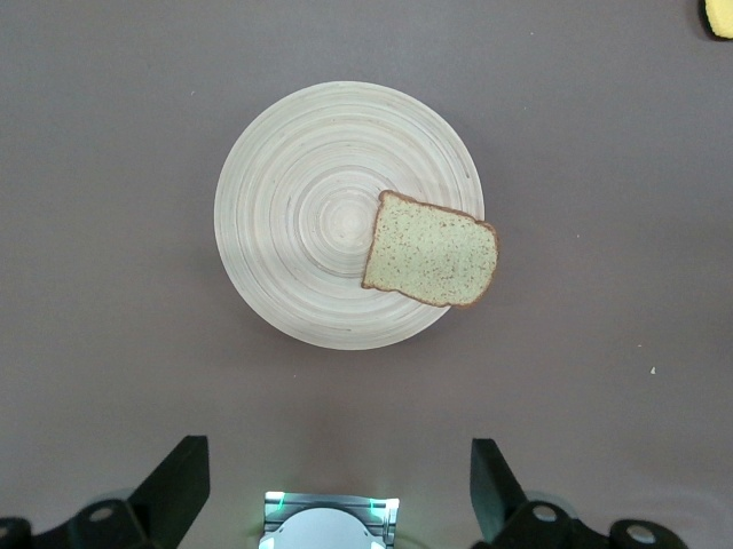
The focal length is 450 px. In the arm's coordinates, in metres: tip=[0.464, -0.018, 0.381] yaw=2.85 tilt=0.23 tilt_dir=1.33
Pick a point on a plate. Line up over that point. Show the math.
Plate: pixel (306, 172)
Spot straight below the gripper: (356, 231)
Gap right in the picture ≈ -0.054 m
Gap up in the picture ≈ 0.071 m
Picture right, in the arm's axes = (cos(yaw), sin(yaw)) = (cos(2.85), sin(2.85)) = (-0.958, 0.287)
Picture up, in the arm's axes = (-sin(yaw), cos(yaw)) = (-0.287, -0.958)
Move = gap right × picture right + gap up × picture up = -0.054 × (-0.958, 0.287) + 0.071 × (-0.287, -0.958) = (0.031, -0.084) m
New position = tip + move = (0.464, -0.018) + (0.031, -0.084) = (0.495, -0.102) m
Distance to move = √(0.031² + (-0.084)²) = 0.090 m
Lined up before the move (within 0.02 m)? 0.090 ≥ 0.02, so no
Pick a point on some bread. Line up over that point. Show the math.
Bread: pixel (433, 254)
Spot straight below the gripper: (356, 231)
Gap right in the picture ≈ 0.085 m
Gap up in the picture ≈ -0.019 m
Picture right, in the arm's axes = (cos(yaw), sin(yaw)) = (cos(2.85), sin(2.85)) = (-0.958, 0.287)
Picture up, in the arm's axes = (-sin(yaw), cos(yaw)) = (-0.287, -0.958)
Move = gap right × picture right + gap up × picture up = 0.085 × (-0.958, 0.287) + (-0.019) × (-0.287, -0.958) = (-0.076, 0.043) m
New position = tip + move = (0.464, -0.018) + (-0.076, 0.043) = (0.388, 0.025) m
Distance to move = √((-0.076)² + 0.043²) = 0.087 m
Lined up before the move (within 0.02 m)? 0.087 ≥ 0.02, so no
